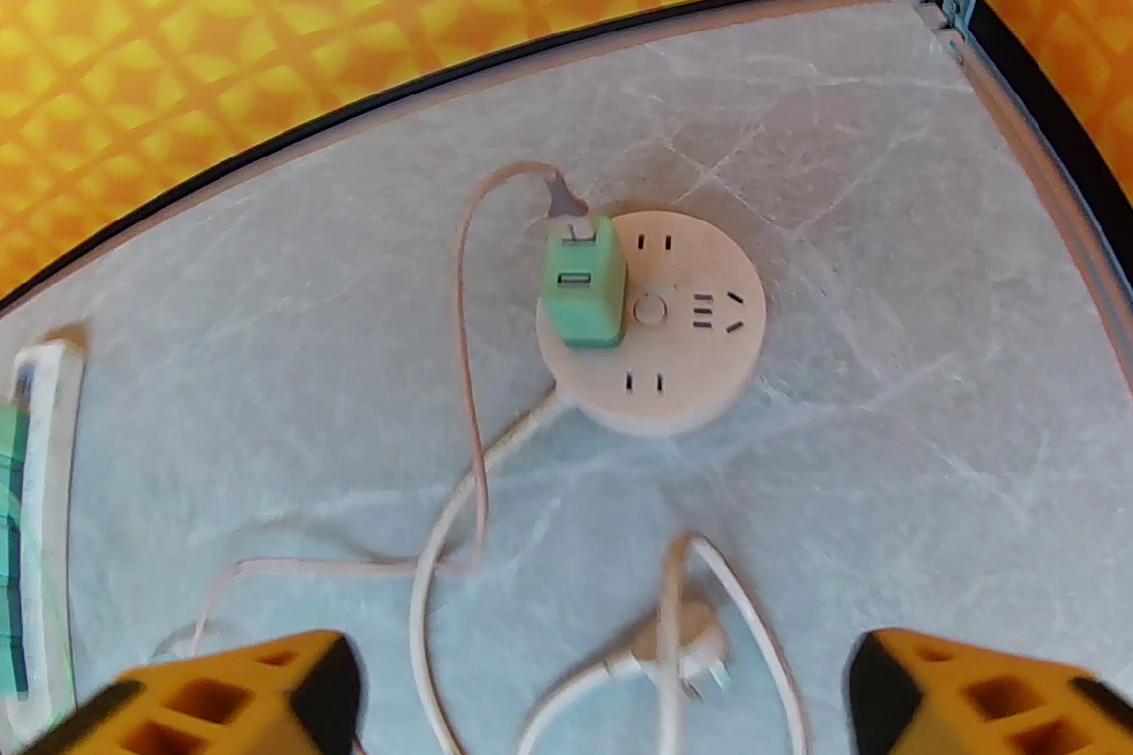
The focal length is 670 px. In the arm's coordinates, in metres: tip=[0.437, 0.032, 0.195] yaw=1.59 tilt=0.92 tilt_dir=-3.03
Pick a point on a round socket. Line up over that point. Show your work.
Round socket: pixel (711, 386)
Where the gripper would land: (647, 627)
Offset right in the picture ≈ 0.030 m
Offset up in the picture ≈ 0.096 m
Picture right, in the arm's axes = (cos(yaw), sin(yaw)) = (cos(1.59), sin(1.59)) = (-0.019, 1.000)
Picture up, in the arm's axes = (-sin(yaw), cos(yaw)) = (-1.000, -0.019)
Move = offset right × picture right + offset up × picture up = 0.030 × (-0.019, 1.000) + 0.096 × (-1.000, -0.019) = (-0.097, 0.028) m
Goal = tip + move = (0.437, 0.032) + (-0.097, 0.028) = (0.340, 0.060) m
Distance to move = √((-0.097)² + 0.028²) = 0.101 m
Already lined up (within 0.02 m)? 0.101 ≥ 0.02, so no
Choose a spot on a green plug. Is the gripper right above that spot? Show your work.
Green plug: pixel (583, 297)
Where the gripper would land: (647, 627)
Offset right in the picture ≈ -0.017 m
Offset up in the picture ≈ 0.117 m
Picture right, in the arm's axes = (cos(yaw), sin(yaw)) = (cos(1.59), sin(1.59)) = (-0.019, 1.000)
Picture up, in the arm's axes = (-sin(yaw), cos(yaw)) = (-1.000, -0.019)
Move = offset right × picture right + offset up × picture up = -0.017 × (-0.019, 1.000) + 0.117 × (-1.000, -0.019) = (-0.117, -0.019) m
Goal = tip + move = (0.437, 0.032) + (-0.117, -0.019) = (0.320, 0.013) m
Distance to move = √((-0.117)² + (-0.019)²) = 0.119 m
Lined up (within 0.02 m)? 0.119 ≥ 0.02, so no
